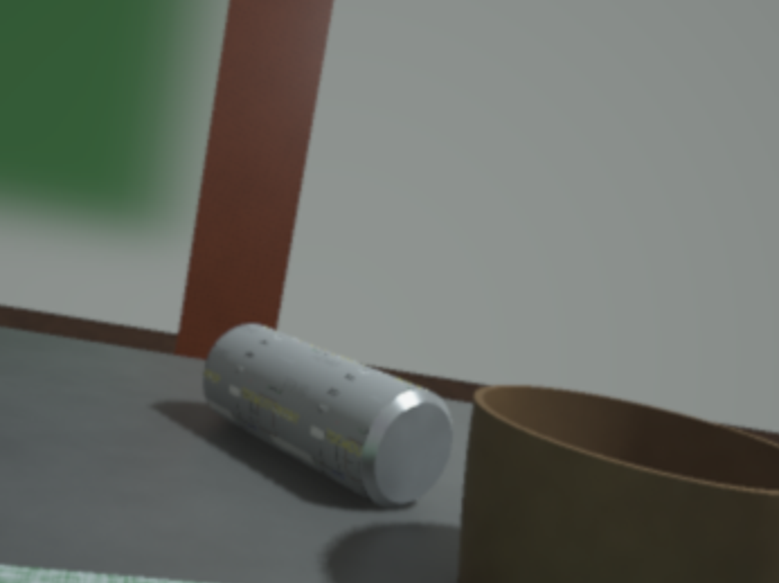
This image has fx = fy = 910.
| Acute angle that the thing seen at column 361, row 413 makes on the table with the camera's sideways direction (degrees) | 47 |
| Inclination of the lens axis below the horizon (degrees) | 5 |
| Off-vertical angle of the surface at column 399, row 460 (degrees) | 0 |
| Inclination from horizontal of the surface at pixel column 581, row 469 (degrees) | 87 |
